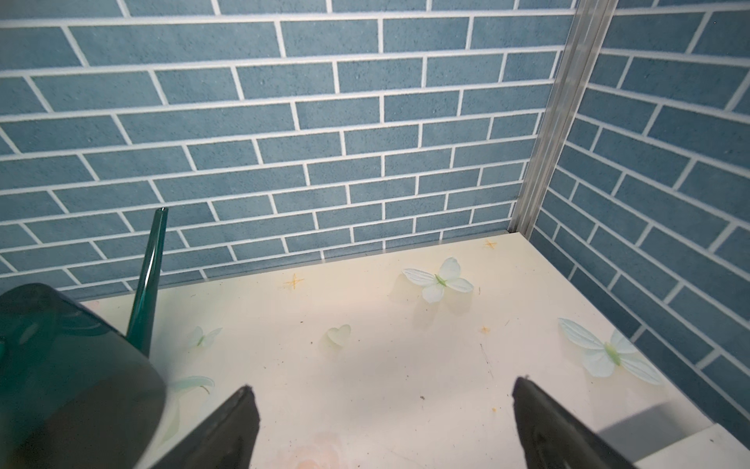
what depth is the dark teal watering can at
Tell me briefly.
Answer:
The dark teal watering can sits 19.7 centimeters from the camera.
With respect to the gripper, is the dark teal watering can located on the left or on the right? Tell me briefly.
Answer:
Measured against the claw, the dark teal watering can lies left.
